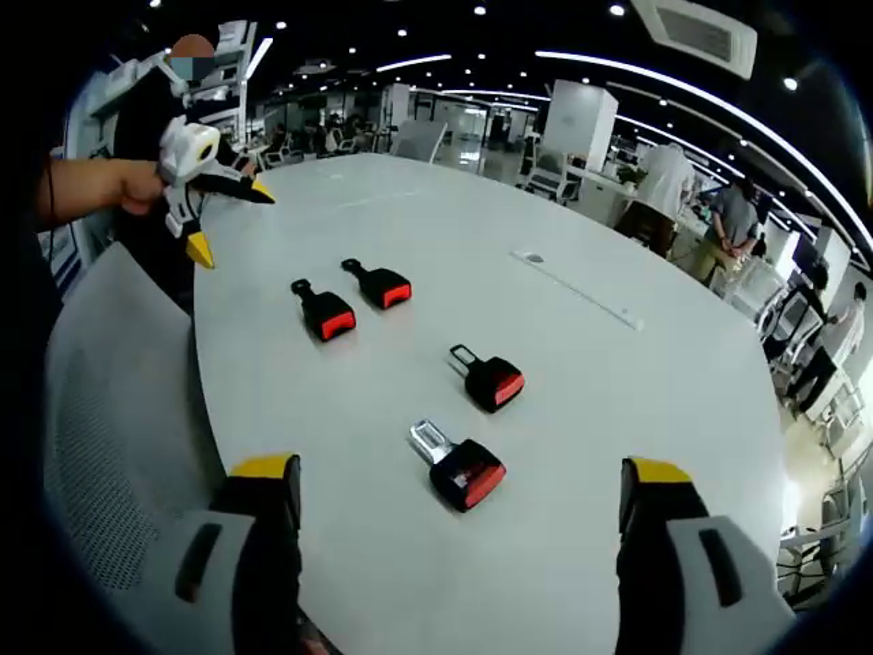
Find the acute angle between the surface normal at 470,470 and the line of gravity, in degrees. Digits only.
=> 2
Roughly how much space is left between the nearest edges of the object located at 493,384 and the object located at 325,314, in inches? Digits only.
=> 4.6
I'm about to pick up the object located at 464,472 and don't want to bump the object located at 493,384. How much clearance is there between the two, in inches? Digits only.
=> 1.9
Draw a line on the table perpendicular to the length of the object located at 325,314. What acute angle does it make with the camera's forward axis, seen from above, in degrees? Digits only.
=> 45
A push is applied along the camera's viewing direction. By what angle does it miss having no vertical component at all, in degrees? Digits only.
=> 41
